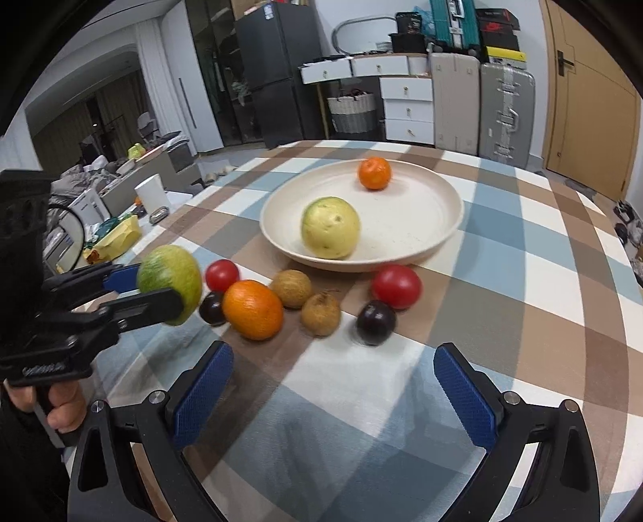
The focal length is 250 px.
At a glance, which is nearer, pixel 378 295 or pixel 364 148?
pixel 378 295

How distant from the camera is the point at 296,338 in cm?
16.8

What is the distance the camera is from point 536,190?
0.26 m

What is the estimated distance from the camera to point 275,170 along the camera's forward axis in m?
0.42

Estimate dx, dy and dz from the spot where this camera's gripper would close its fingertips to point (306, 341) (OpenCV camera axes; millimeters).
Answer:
(-19, 8, 36)

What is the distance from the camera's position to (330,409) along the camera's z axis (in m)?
0.13

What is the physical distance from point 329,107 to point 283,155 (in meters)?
1.87

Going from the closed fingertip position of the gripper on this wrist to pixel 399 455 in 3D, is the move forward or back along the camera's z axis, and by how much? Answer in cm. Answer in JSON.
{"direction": "back", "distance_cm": 2.5}

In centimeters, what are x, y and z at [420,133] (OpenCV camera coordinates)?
(63.2, -104.5, 148.4)

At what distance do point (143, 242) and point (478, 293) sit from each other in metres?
0.47

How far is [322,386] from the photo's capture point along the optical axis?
14.1cm

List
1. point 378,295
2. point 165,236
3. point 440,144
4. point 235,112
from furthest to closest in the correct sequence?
1. point 235,112
2. point 440,144
3. point 165,236
4. point 378,295

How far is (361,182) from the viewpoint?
286 mm

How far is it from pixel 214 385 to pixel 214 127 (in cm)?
354.2

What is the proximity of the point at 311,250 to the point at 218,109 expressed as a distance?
10.992 ft

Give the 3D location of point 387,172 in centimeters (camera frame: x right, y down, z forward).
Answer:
(6.5, -12.5, 27.1)

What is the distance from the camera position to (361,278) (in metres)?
0.20

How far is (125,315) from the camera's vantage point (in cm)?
10.0

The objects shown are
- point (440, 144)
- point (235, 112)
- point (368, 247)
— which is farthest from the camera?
point (235, 112)

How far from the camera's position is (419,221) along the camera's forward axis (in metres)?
0.23

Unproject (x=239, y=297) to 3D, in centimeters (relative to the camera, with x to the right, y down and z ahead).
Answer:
(-6.0, 1.3, 15.1)

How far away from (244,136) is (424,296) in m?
3.15

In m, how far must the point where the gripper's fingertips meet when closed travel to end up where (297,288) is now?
0.06

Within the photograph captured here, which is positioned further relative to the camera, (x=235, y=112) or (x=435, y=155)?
(x=235, y=112)

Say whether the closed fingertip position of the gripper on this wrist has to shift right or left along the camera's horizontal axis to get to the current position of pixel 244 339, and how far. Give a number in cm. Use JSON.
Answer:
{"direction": "left", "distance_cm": 6.7}

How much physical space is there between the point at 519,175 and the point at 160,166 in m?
1.56

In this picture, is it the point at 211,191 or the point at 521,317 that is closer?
the point at 521,317
